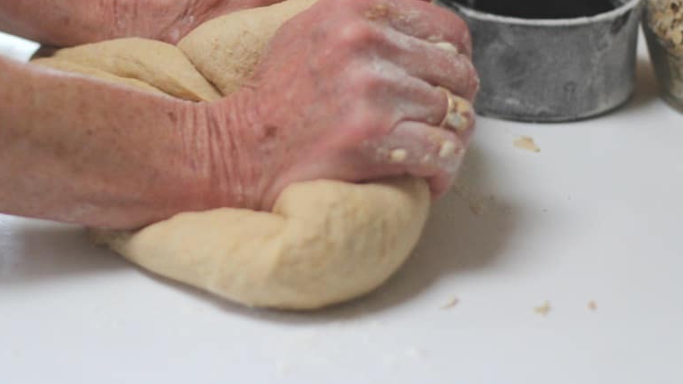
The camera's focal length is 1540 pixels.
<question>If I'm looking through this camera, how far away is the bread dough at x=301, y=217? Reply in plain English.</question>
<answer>Its depth is about 96.1 cm.</answer>
